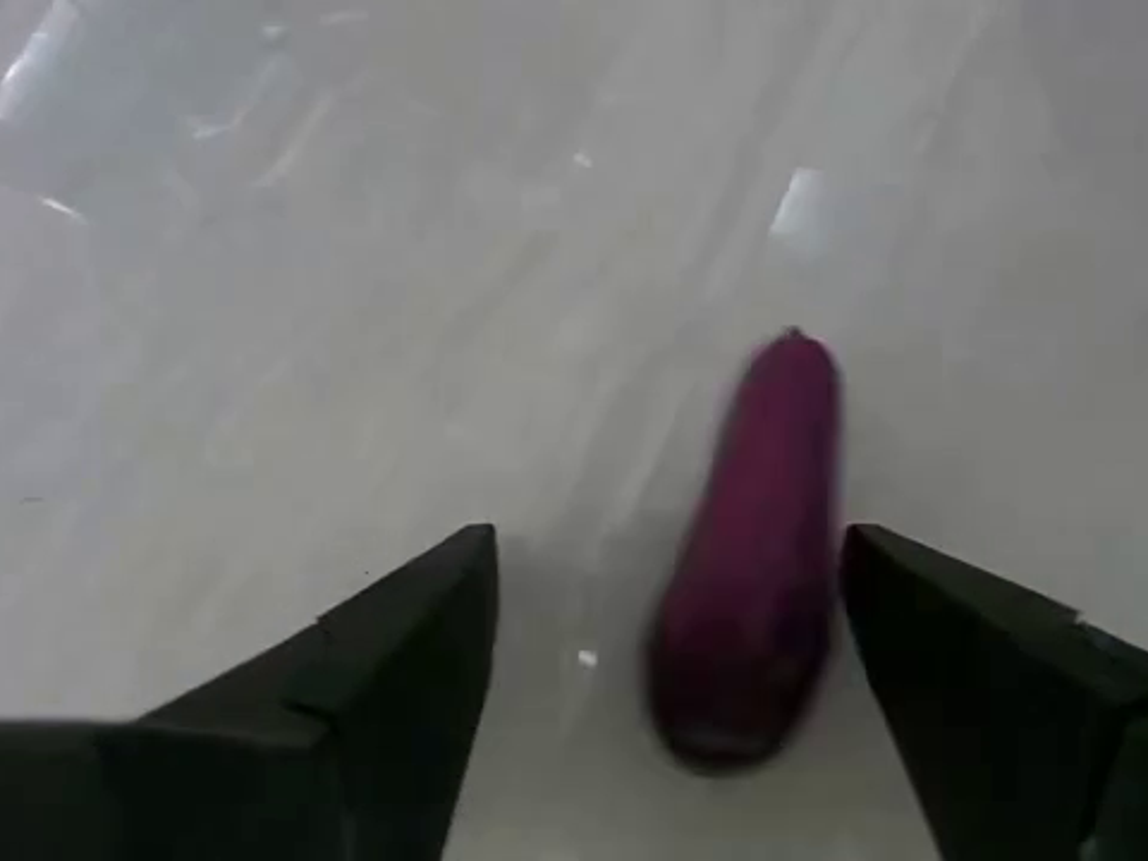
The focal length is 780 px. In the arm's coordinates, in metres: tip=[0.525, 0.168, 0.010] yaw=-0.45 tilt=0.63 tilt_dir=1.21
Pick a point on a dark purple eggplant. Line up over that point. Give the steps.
Dark purple eggplant: at (754, 563)
Going straight down, the gripper lands at: (676, 573)
Error right in the image ≈ 0.010 m
Error up in the image ≈ 0.000 m
Image right, in the arm's axes = (cos(yaw), sin(yaw)) = (cos(-0.45), sin(-0.45)) = (0.900, -0.435)
Image up, in the arm's axes = (-sin(yaw), cos(yaw)) = (0.435, 0.900)
Move = error right · image right + error up · image up = 0.010 · (0.900, -0.435) + 0.000 · (0.435, 0.900) = (0.009, -0.004) m
New position = tip + move = (0.525, 0.168) + (0.009, -0.004) = (0.534, 0.164) m
Length of the move = √(0.009² + (-0.004)²) = 0.010 m
Lined up already (within 0.02 m)? 0.010 < 0.02, so yes
